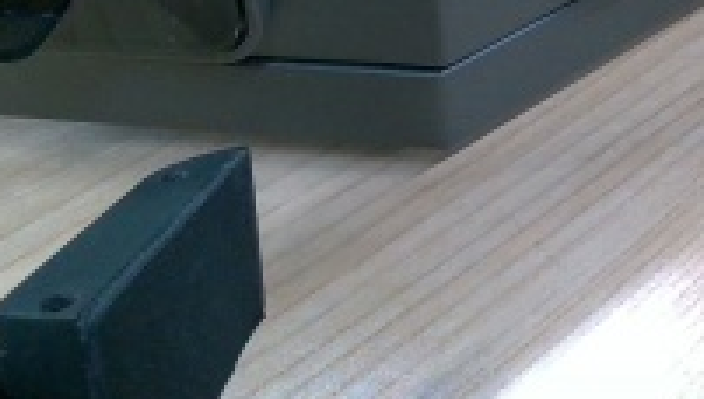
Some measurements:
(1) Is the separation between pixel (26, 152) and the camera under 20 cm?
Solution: Yes
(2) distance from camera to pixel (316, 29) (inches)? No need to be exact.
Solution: 5 in
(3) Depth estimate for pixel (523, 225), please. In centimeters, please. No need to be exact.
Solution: 13 cm
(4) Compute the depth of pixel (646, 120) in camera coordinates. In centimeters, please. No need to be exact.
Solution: 15 cm
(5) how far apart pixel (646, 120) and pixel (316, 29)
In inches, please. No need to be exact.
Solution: 3 in
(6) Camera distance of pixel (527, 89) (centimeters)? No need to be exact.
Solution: 14 cm
